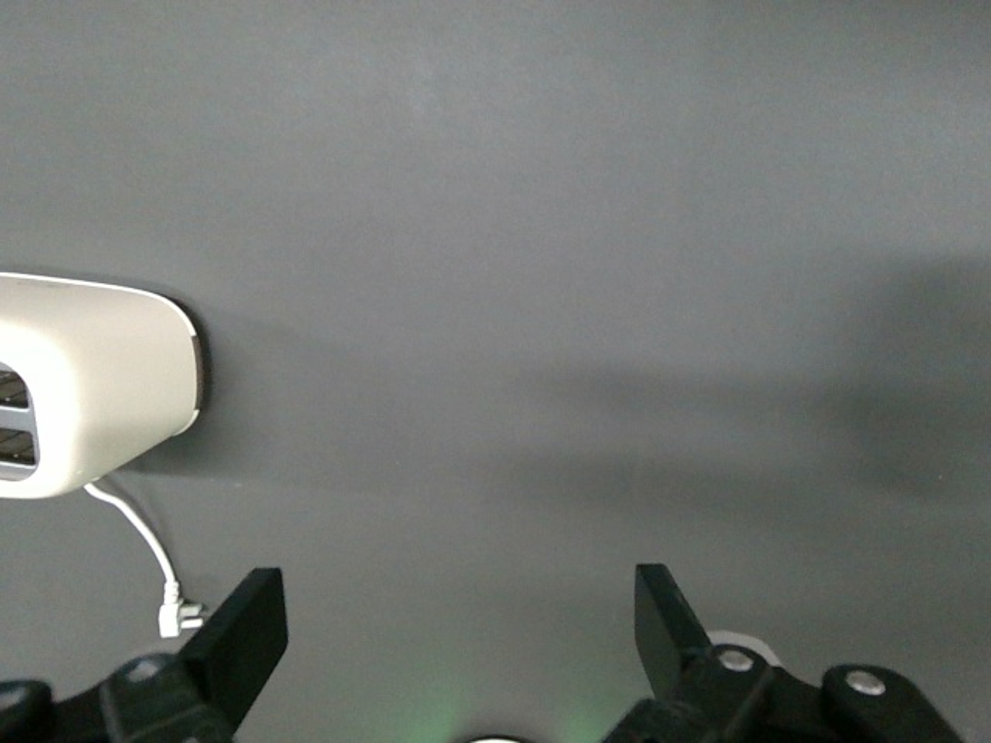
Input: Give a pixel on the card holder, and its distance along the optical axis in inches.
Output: No card holder in view.
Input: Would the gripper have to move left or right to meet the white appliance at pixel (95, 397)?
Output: left
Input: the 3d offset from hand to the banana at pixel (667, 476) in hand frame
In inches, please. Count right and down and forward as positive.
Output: Not in the image.
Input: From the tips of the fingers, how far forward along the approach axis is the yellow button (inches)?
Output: No yellow button visible.
